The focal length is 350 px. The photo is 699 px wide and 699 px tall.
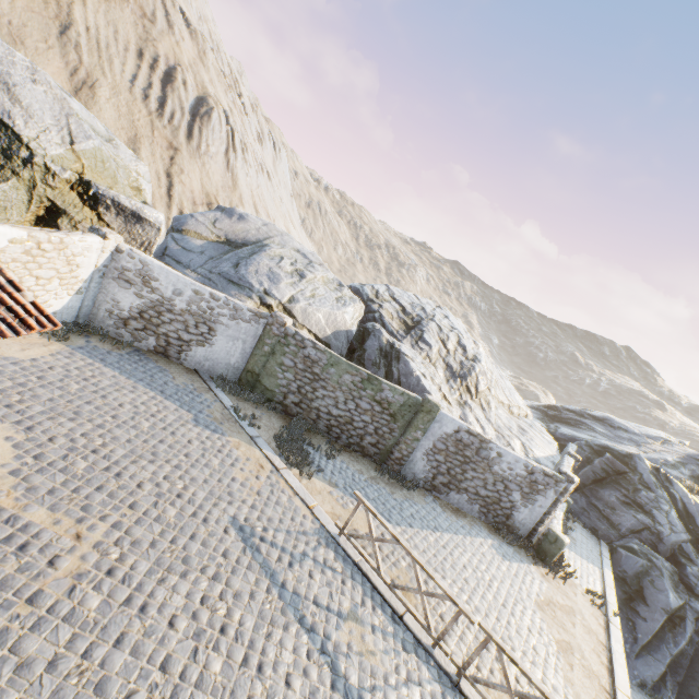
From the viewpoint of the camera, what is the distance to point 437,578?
288 inches

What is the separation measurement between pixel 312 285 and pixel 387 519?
33.2ft

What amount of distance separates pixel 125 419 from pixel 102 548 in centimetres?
362

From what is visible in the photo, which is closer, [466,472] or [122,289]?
[122,289]

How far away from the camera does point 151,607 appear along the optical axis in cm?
534

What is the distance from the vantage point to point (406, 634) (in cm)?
723

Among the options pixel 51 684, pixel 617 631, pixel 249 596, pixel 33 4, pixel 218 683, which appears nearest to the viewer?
pixel 51 684

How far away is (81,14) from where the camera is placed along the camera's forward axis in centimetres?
2808

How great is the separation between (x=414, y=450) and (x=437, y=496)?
82.3 inches

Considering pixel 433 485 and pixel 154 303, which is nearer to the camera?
pixel 154 303

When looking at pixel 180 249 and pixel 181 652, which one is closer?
pixel 181 652

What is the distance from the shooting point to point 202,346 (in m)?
12.5

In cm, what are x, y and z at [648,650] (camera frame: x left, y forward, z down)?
(-1291, 1511, 1301)

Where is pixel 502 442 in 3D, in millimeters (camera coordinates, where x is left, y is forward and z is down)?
(-7752, 17656, 4718)

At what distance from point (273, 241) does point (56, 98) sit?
9151mm

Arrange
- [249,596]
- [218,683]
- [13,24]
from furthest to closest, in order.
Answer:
[13,24]
[249,596]
[218,683]

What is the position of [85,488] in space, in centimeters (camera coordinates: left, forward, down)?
(493, 654, 260)

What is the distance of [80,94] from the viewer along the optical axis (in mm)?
25359

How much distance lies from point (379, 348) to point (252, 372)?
5.82 metres

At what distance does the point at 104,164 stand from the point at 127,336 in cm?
670

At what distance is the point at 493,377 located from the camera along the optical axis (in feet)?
79.4

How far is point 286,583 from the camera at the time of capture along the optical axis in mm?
6867

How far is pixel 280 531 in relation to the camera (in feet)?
26.2
